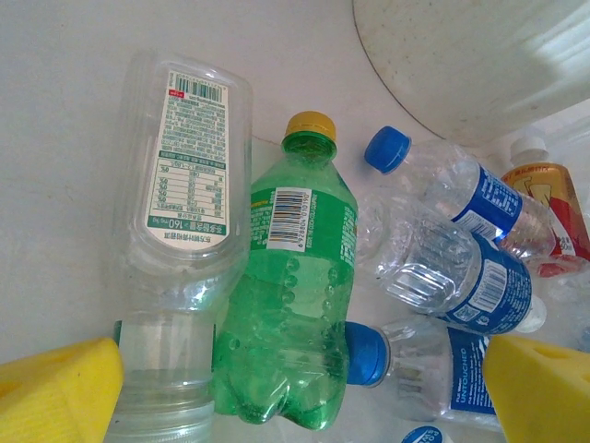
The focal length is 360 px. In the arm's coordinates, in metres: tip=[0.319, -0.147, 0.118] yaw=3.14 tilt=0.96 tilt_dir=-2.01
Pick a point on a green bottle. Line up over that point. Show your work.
Green bottle: pixel (295, 305)
Going straight down, the gripper lands at: (221, 361)
Offset right in the image ≈ 0.026 m
Offset up in the image ≈ 0.022 m
Image right, in the arm's axes = (cos(yaw), sin(yaw)) = (cos(3.14), sin(3.14)) = (-1.000, 0.002)
Image up, in the arm's axes = (-sin(yaw), cos(yaw)) = (-0.002, -1.000)
Move = offset right × image right + offset up × image up = 0.026 × (-1.000, 0.002) + 0.022 × (-0.002, -1.000) = (-0.026, -0.022) m
Target = tip + move = (0.319, -0.147) + (-0.026, -0.022) = (0.293, -0.169) m
Length of the move = √((-0.026)² + (-0.022)²) = 0.034 m
Lined up to begin with (within 0.02 m)? 0.034 ≥ 0.02, so no
